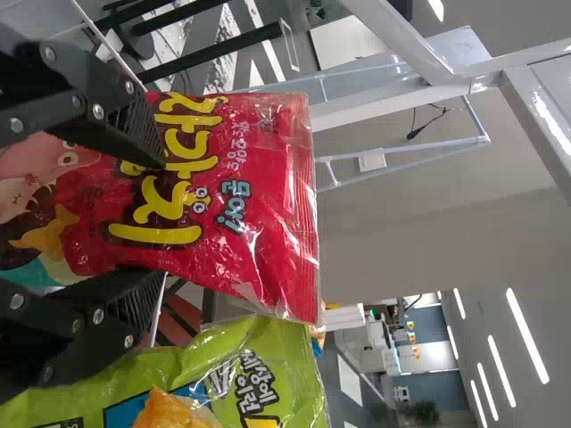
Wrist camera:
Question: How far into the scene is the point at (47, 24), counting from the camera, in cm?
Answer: Roughly 149.1 centimetres.

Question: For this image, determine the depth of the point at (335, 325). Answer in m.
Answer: Depth: 2.212 metres.

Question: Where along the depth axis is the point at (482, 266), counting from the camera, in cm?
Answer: 166.1 centimetres or so.

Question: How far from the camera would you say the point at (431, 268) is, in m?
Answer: The point at (431, 268) sits about 1.685 metres away.

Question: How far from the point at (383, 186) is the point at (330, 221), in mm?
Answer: approx 268 millimetres

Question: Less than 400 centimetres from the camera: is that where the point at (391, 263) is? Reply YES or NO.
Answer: YES.

